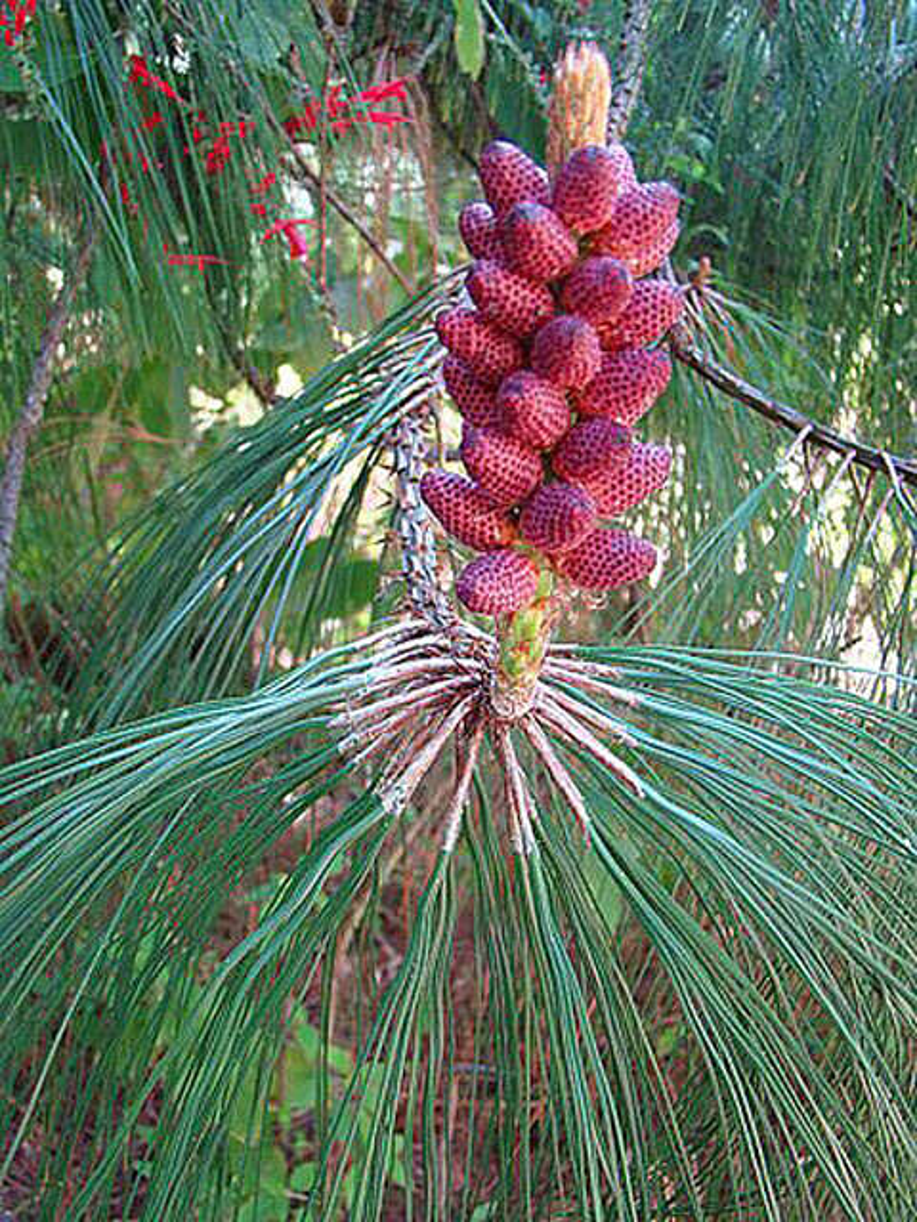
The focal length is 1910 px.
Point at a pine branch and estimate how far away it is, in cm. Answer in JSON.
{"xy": [417, 527], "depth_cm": 42.9}
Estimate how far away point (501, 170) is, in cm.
33.6
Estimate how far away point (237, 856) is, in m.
0.355
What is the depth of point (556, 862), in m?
0.360
